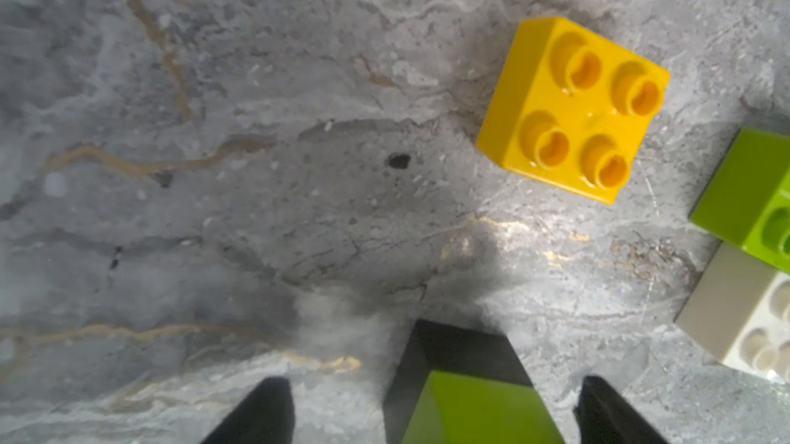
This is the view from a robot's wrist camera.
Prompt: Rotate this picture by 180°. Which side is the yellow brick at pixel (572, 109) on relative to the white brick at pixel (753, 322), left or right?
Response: right

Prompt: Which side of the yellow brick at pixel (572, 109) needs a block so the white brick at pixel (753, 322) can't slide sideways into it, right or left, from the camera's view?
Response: right

